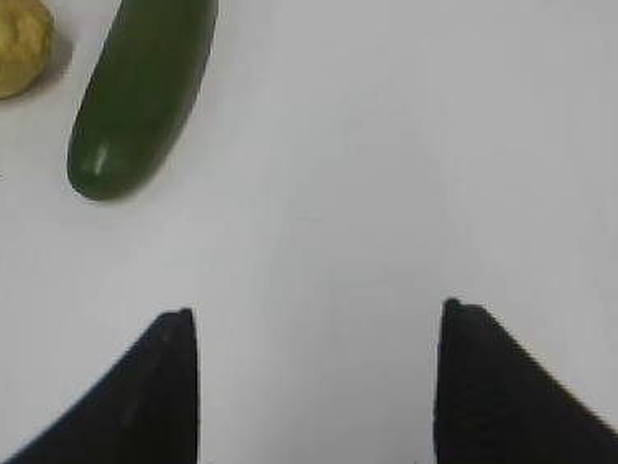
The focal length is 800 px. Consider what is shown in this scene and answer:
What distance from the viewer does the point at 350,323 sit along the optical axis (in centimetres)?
36.8

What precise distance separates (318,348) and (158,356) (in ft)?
0.868

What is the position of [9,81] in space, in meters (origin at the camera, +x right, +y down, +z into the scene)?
(-0.147, -0.074, 0.397)

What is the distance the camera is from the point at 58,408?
0.343 metres

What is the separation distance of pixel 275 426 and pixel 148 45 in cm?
19.5

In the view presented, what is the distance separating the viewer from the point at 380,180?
0.409 metres

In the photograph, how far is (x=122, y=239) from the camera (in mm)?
385

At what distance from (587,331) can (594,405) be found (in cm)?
3.5

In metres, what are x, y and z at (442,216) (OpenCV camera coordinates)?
(0.067, -0.008, 0.400)

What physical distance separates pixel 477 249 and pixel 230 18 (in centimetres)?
19.7

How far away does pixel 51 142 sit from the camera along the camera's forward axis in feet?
1.352

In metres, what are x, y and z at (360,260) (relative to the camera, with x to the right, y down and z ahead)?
(0.025, 0.014, 0.385)

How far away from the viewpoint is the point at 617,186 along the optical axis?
1.351 ft

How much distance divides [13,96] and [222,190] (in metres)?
0.125

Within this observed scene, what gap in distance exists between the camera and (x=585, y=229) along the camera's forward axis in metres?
0.399

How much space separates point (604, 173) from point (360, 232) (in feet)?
0.438

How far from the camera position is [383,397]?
35.1 cm

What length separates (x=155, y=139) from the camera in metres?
0.389
